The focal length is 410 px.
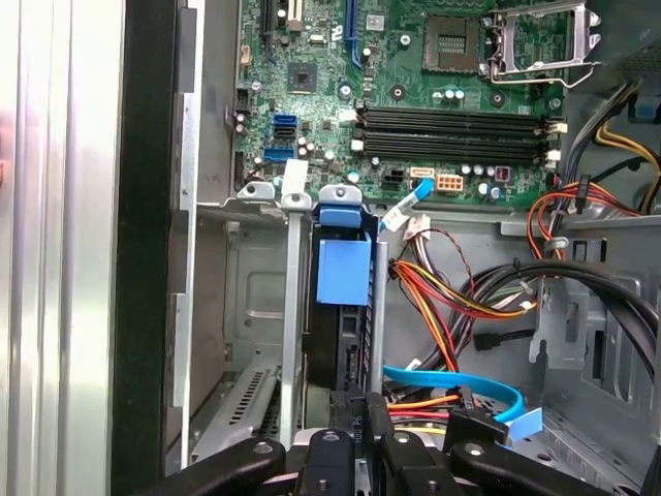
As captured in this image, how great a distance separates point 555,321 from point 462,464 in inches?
8.05

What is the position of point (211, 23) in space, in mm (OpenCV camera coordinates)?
(-73, -141, 247)

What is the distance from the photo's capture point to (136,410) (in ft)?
0.499

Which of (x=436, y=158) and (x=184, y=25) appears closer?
(x=184, y=25)

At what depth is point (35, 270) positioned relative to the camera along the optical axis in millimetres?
322

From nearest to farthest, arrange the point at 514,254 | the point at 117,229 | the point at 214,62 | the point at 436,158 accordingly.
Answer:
the point at 117,229, the point at 214,62, the point at 436,158, the point at 514,254

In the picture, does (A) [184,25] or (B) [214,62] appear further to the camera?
(B) [214,62]

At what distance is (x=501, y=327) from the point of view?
323 millimetres

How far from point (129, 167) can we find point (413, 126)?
8.30 inches

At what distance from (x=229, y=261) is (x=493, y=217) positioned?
209 mm

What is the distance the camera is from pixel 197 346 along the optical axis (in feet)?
0.787

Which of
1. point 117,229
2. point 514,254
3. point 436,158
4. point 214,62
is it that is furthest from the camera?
point 514,254

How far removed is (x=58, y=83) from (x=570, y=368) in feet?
1.416

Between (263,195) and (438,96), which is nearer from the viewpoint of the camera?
(263,195)

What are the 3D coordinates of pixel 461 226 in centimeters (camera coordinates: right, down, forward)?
(10.2, -2.1, 31.8)

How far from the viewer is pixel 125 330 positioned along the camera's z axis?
0.151m

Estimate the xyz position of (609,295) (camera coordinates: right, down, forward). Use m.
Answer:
(0.159, 0.024, 0.229)

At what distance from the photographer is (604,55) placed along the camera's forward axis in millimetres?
273

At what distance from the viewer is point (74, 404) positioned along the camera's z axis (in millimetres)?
327

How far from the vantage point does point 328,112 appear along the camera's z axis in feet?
0.997

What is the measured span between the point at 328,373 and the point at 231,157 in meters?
0.195

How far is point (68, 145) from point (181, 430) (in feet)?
0.876

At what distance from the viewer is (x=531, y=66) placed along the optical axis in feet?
0.953
